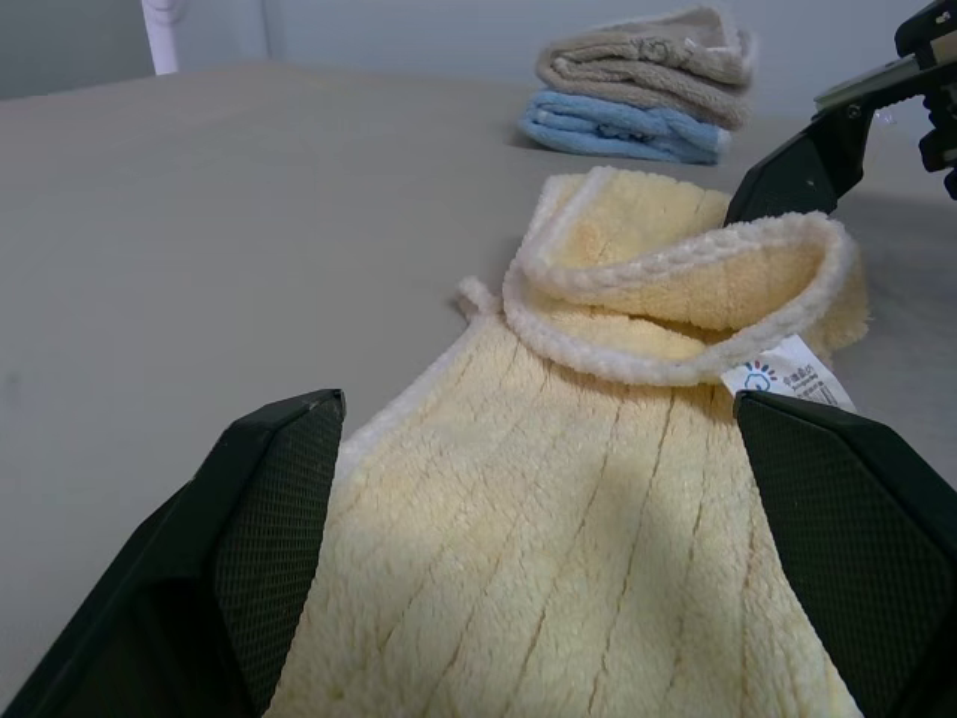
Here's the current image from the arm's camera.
true length of the blue cloth at (570,123) - 143mm.
width across the blue cloth at (570,123) - 34mm.
closer: the beige towel at (546,545) or the blue cloth at (570,123) - The beige towel.
